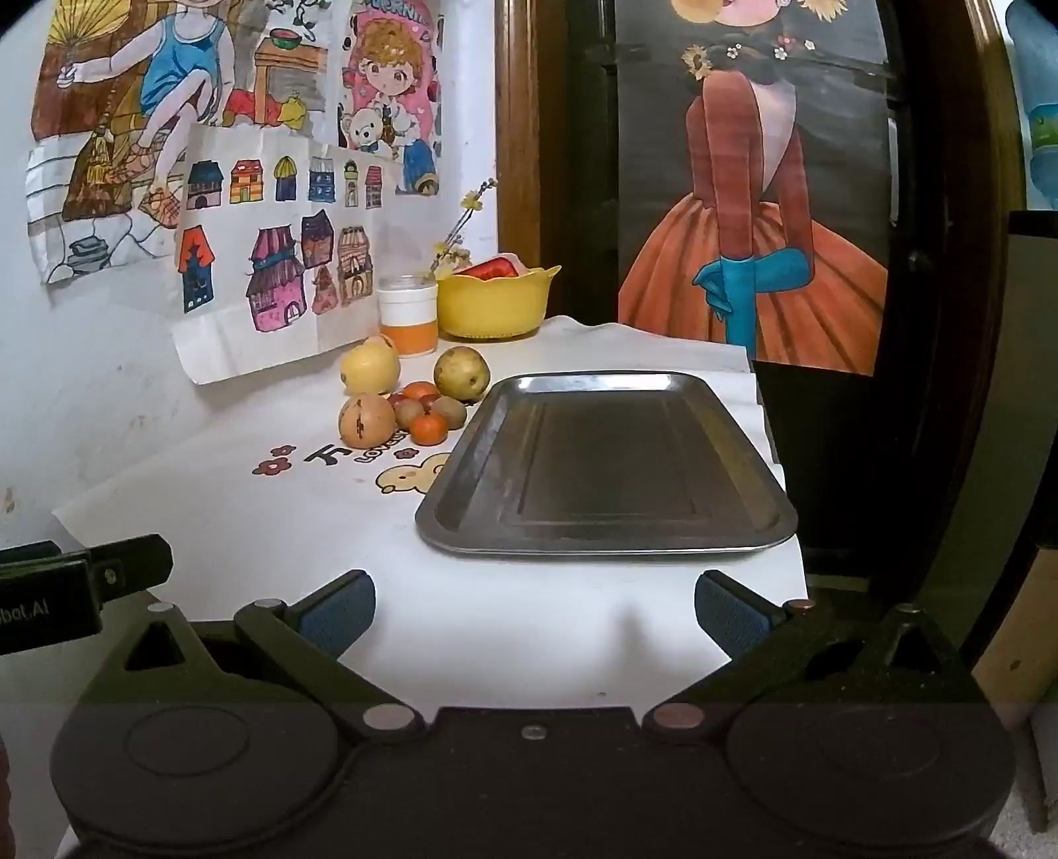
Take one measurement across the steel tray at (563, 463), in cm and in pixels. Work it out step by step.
Physical size ≈ 20.4 cm
Opposite edges: (445, 465), (762, 461)
Size in pixels = √((762 − 445)² + (465 − 461)²) = 317 px
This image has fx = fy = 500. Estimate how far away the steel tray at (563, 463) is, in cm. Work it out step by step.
Distance = focal length × physical size / size in pixels = 500 × 20.4 / 317 = 32.2 cm
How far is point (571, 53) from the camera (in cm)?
78.3
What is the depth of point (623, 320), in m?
1.018
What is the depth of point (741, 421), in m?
0.410
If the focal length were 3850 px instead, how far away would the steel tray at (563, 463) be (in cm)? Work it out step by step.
Distance = focal length × physical size / size in pixels = 3850 × 20.4 / 317 = 247.8 cm
